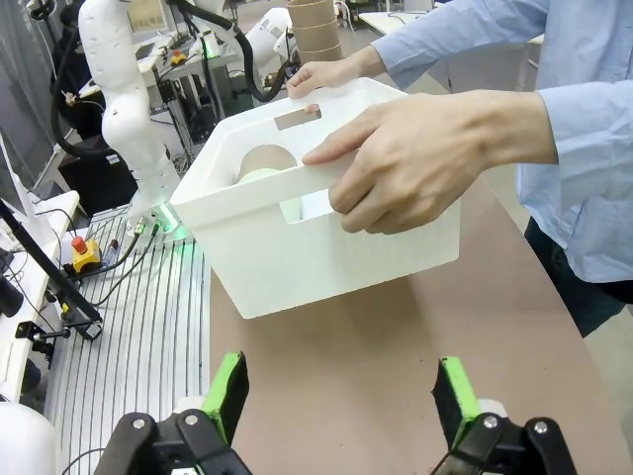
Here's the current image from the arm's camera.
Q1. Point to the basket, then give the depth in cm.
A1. (x=336, y=248), 37.0 centimetres

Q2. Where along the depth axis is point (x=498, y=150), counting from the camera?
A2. 23.4 centimetres

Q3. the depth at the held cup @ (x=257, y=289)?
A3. I don't see the held cup anywhere in the frame.

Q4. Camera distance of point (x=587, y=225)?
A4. 45.3 centimetres

